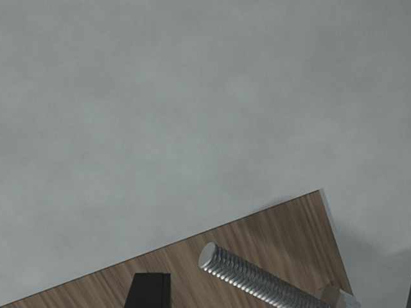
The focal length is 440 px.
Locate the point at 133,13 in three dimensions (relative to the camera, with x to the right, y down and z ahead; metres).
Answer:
(-0.043, -0.085, 0.266)

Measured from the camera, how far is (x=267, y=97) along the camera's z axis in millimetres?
292

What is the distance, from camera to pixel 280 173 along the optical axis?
0.314 meters

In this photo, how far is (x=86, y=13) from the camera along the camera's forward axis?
26.4 cm

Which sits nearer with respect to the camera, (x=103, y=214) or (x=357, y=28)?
(x=357, y=28)

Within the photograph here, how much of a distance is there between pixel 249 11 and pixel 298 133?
0.288ft

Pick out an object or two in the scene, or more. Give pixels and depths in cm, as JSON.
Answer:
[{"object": "bolt", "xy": [269, 282], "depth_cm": 31.1}]

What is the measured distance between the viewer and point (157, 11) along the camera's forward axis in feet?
0.874

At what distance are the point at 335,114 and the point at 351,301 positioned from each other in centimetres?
13.6

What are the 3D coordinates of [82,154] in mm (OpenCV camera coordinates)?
(-84, 0, 297)

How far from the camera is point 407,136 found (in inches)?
12.24

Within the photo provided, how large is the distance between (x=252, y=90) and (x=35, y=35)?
0.459 ft

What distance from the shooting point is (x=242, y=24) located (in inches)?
10.77

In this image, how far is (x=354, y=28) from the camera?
28.0cm

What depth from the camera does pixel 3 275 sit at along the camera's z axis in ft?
1.079

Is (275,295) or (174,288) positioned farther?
(174,288)

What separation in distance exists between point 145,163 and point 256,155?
77 millimetres

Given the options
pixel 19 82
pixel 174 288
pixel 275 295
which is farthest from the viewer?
pixel 174 288
